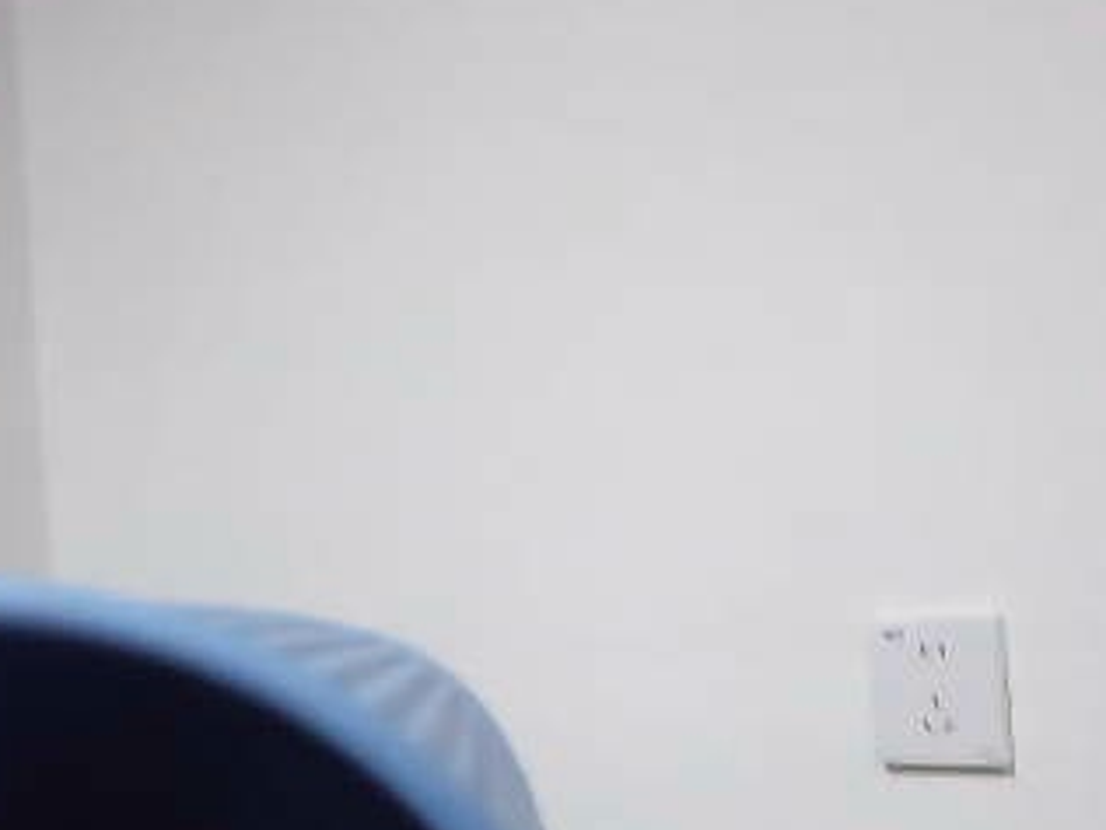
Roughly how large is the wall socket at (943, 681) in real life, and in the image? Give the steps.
Real span ≈ 9.2 cm
Edges: (943, 611), (943, 768)
Span in pixels = 768 - 611 = 157 px
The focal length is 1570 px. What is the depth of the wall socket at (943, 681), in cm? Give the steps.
Depth = focal length · real span / span in pixels = 1570 · 9.2 / 157 = 92.0 cm
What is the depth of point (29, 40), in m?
1.382
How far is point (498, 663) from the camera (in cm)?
111.8
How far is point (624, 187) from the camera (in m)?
1.033
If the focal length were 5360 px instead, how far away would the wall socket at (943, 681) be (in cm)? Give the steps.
Depth = focal length · real span / span in pixels = 5360 · 9.2 / 157 = 314.1 cm
